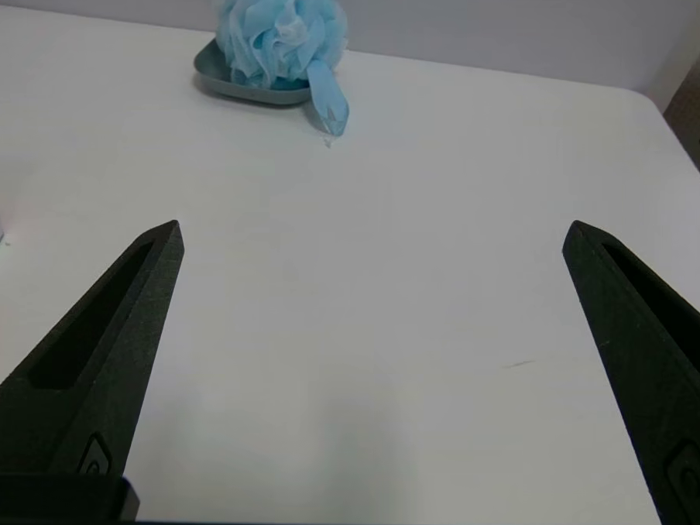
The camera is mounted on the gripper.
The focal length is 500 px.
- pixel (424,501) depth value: 24 cm
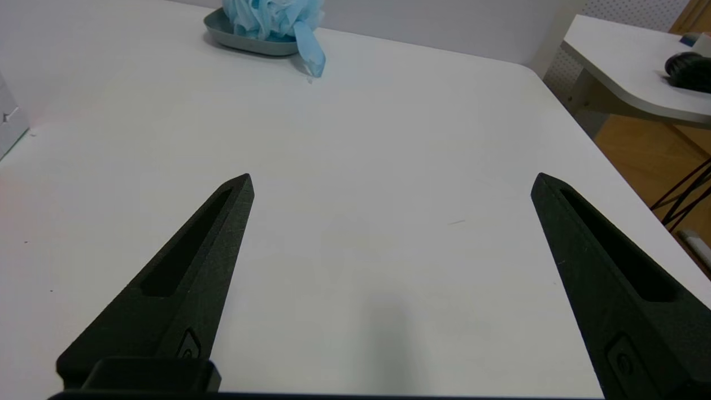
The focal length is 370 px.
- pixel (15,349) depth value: 17 cm
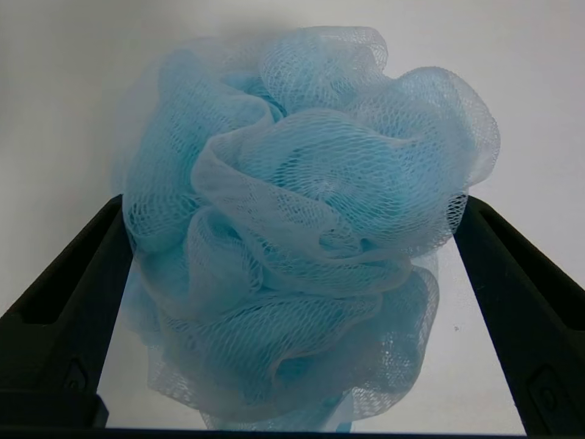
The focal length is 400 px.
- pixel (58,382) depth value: 6 cm
